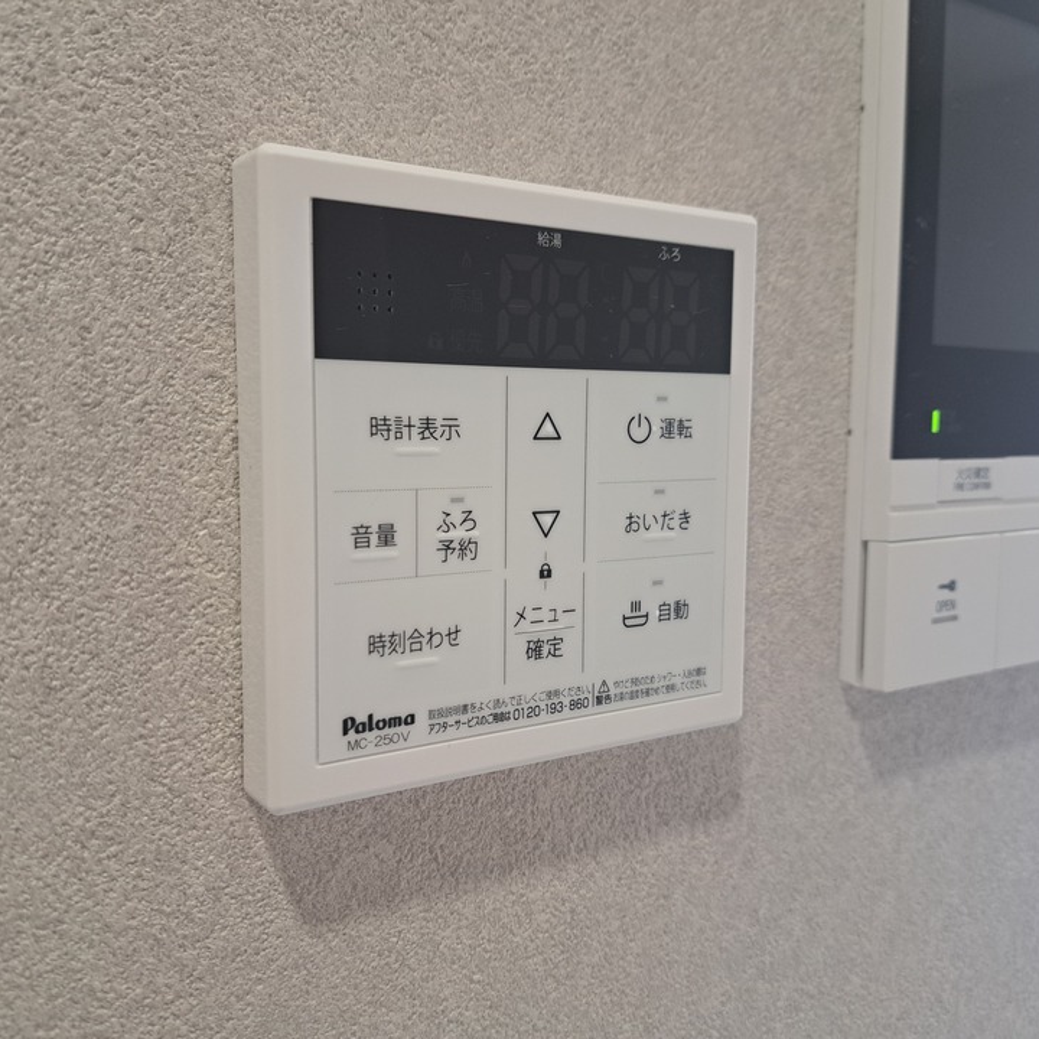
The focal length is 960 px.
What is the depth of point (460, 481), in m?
0.195
